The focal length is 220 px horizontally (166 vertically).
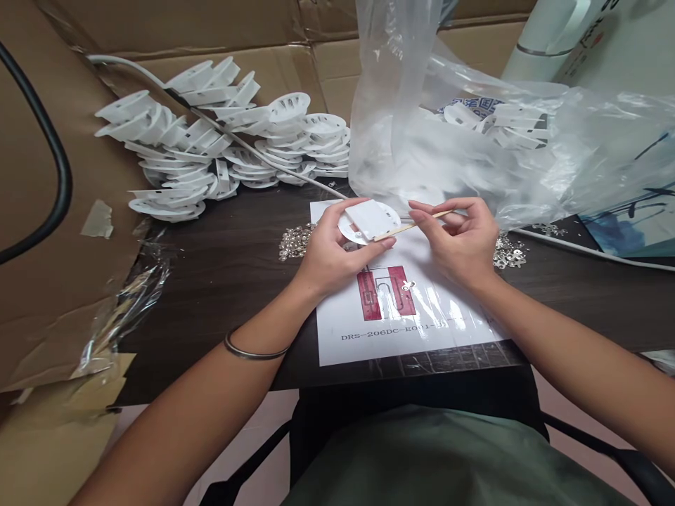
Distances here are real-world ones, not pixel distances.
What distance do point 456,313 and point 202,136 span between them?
0.43m

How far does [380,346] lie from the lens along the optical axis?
233mm

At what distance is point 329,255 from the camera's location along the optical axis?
0.22 m

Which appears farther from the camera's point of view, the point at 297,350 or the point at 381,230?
the point at 297,350

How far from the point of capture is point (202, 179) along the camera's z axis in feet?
1.19

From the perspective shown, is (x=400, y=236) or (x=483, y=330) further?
(x=400, y=236)

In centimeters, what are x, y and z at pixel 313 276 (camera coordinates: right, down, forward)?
(-2.1, 3.1, 22.3)

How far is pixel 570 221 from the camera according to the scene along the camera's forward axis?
26.5cm

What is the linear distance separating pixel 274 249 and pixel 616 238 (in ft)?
1.46

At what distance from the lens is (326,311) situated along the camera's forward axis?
0.878ft

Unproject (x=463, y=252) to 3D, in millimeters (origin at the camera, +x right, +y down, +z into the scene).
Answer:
(121, -1, 195)

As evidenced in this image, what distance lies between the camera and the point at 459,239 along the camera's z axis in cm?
19.5

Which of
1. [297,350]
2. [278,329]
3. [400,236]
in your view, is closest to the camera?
[278,329]

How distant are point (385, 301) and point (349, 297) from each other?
0.04 m

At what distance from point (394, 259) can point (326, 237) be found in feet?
0.36

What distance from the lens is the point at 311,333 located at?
0.26m

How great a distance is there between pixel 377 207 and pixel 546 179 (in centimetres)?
21.6

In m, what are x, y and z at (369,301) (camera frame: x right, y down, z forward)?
(0.039, 0.077, 0.261)

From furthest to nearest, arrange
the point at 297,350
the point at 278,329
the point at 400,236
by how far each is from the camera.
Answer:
the point at 400,236 > the point at 297,350 > the point at 278,329

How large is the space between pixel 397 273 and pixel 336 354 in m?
0.14

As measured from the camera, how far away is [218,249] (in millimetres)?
349

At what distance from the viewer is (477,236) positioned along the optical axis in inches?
7.45
